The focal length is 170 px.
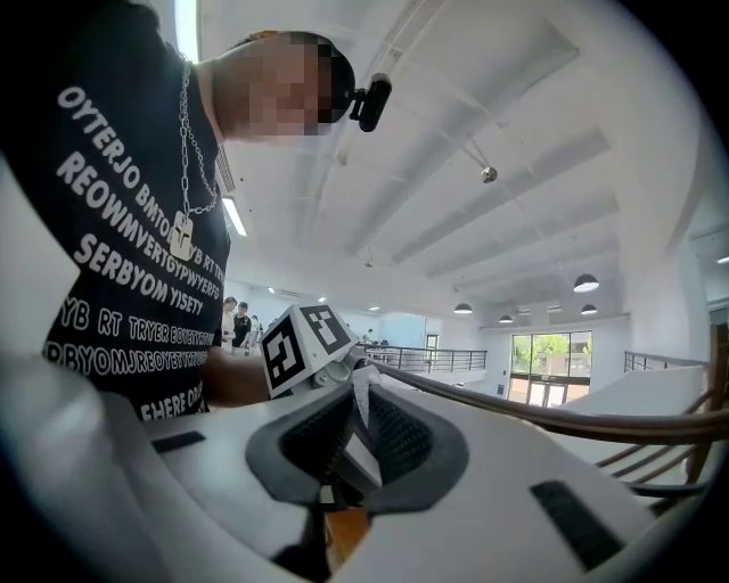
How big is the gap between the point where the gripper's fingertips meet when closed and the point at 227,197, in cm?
315.7

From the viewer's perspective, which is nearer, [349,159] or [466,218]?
[349,159]

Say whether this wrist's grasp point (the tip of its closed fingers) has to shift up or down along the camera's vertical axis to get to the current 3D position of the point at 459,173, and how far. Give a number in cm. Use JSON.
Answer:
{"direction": "up", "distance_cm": 201.5}

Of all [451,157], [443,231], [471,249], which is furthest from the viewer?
[471,249]

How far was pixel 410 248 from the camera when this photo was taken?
183.85 inches

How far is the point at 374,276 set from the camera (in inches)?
210.84

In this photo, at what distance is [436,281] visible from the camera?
5.619 meters

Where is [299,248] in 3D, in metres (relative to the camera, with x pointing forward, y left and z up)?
(4.769, 1.900, 1.433)

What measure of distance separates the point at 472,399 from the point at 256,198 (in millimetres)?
4142

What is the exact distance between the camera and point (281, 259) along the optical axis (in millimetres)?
4637

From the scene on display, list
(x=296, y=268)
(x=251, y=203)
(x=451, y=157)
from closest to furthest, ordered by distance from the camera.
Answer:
(x=451, y=157), (x=251, y=203), (x=296, y=268)

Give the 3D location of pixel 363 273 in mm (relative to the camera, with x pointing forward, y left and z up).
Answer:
(5297, 3, 739)

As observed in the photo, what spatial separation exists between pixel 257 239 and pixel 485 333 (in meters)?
8.115

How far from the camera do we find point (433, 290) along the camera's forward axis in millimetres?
5576

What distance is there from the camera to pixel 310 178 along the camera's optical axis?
7.988 ft

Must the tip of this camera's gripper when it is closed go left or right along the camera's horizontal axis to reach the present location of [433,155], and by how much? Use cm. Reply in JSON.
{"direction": "right", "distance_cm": 98.1}

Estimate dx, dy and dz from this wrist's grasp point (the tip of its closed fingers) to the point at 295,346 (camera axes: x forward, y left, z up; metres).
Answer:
(0.033, 0.052, 0.011)

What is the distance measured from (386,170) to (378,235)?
1980mm

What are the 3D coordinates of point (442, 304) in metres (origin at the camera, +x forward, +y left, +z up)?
(5.516, -2.642, -0.231)

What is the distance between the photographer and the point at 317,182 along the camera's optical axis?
2.419 m

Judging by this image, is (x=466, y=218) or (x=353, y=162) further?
(x=466, y=218)

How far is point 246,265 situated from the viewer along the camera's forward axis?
436.0cm

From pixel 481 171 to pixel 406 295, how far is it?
395.3 cm

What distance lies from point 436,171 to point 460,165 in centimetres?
47.7

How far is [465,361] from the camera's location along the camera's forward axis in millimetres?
5418

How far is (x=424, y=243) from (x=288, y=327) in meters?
4.555

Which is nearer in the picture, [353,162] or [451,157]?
[451,157]
